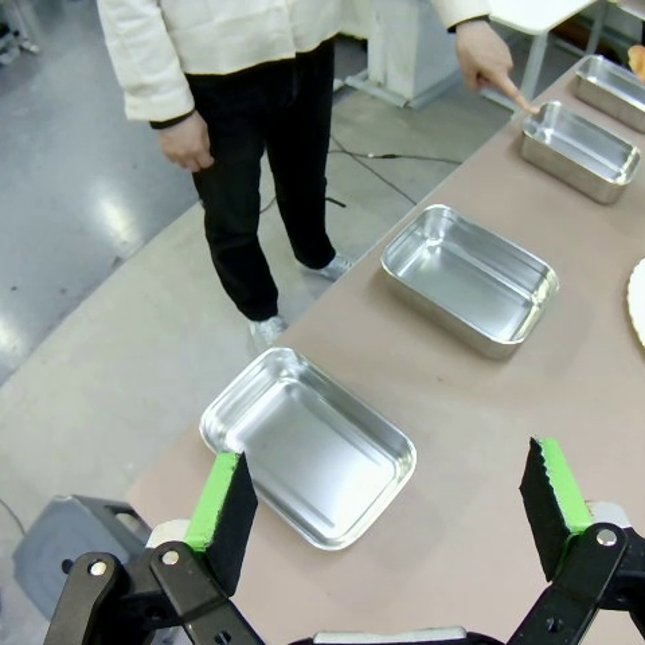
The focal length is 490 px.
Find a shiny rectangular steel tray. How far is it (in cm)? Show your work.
Position in the image: (329, 464)
Edge pixels: (235, 379), (382, 511)
Size in pixels = sqrt((382 - 235)**2 + (511 - 379)**2) = 198 px
True size ~ 18.8 cm
Distance from the camera = focal length * true size / size in pixels = 490 * 18.8 / 198 = 46.5 cm
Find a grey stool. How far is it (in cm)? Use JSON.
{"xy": [73, 527], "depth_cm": 85.1}
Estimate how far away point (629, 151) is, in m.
0.656
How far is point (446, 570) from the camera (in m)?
0.422
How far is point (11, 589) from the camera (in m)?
1.147
